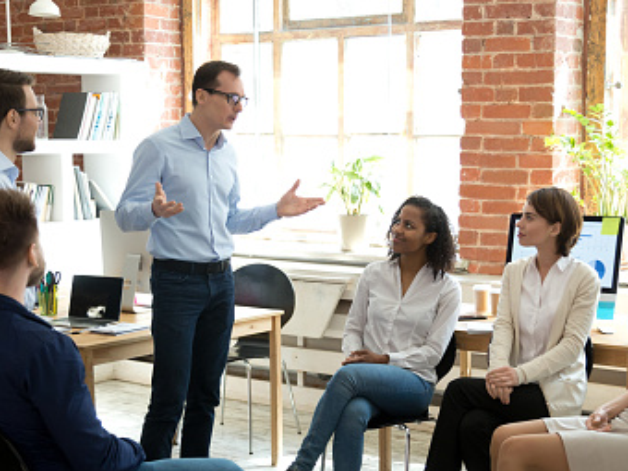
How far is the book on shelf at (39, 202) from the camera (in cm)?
604.7
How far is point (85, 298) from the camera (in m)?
4.262
